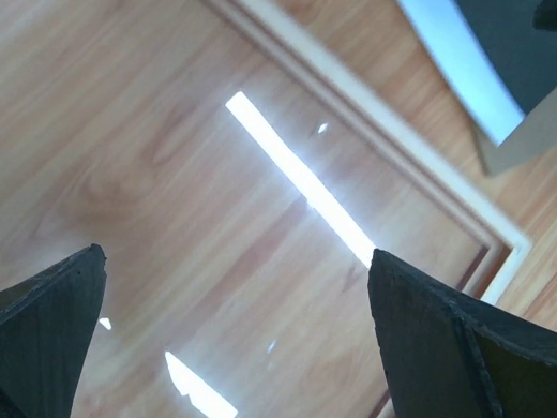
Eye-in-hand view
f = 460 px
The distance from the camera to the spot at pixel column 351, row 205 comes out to 13 in.
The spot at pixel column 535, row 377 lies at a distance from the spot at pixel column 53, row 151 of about 11 in.
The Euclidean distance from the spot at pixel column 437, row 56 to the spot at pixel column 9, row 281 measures 13 in.
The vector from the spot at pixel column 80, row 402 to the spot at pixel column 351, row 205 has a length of 9 in.
